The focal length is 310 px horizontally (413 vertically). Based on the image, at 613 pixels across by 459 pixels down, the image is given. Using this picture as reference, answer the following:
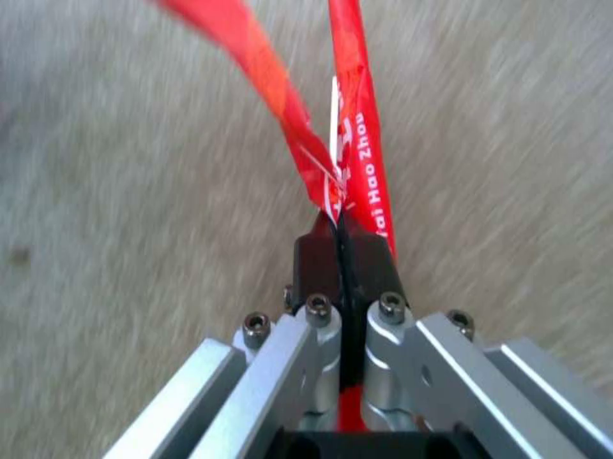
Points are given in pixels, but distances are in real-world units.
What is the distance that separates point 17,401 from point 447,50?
10.23 inches

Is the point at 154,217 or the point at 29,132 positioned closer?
the point at 154,217

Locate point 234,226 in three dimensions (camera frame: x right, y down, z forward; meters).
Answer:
(-0.037, -0.001, 0.160)

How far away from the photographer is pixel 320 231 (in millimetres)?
125

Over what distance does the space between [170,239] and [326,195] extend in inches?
3.39

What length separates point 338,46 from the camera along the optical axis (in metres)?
0.142

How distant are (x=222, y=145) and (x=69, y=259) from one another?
0.095 metres

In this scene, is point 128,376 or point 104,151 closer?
point 128,376

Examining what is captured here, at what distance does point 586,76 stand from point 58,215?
0.294 metres

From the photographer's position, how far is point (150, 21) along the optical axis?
224mm

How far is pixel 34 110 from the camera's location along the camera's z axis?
211 millimetres

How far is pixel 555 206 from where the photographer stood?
5.47 inches

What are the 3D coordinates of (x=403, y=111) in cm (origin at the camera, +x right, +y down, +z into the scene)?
(5.2, -4.7, 16.7)

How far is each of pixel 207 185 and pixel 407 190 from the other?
106mm

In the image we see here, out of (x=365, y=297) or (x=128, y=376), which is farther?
(x=128, y=376)

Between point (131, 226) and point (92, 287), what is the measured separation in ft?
0.098

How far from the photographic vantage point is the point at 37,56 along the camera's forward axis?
0.755 ft

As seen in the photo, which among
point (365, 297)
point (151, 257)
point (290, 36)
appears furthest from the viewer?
point (290, 36)

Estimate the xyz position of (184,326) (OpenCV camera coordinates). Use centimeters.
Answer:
(-5.8, 3.5, 14.6)

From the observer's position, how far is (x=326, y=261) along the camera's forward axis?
0.111m

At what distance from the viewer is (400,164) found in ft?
0.514

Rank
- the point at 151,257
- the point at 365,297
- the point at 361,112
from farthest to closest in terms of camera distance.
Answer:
the point at 151,257 > the point at 361,112 > the point at 365,297

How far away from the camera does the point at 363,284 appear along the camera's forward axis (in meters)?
0.103
